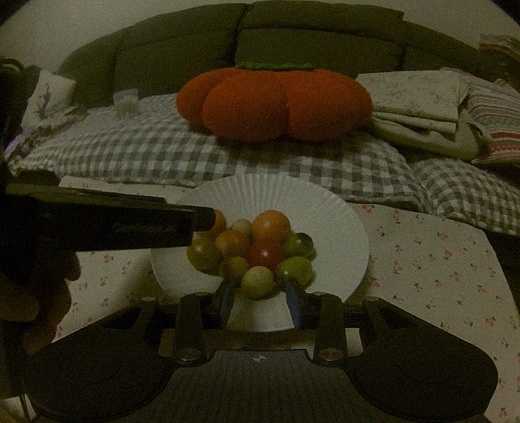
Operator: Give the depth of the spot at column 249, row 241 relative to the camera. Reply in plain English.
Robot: It's about 23.6 centimeters away.
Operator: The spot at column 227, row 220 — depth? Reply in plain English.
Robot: Roughly 27.8 centimeters from the viewpoint.
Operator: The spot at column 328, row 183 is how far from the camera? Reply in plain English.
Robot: It's 32.0 centimeters away.
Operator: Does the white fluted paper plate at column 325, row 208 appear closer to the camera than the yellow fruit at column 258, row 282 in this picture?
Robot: No
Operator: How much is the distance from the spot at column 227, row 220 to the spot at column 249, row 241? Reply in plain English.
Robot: About 5.4 centimeters.
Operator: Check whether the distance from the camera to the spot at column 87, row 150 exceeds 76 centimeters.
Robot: No
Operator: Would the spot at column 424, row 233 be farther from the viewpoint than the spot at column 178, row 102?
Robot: No
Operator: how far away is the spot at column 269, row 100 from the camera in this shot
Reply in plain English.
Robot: 29.8 centimeters from the camera.
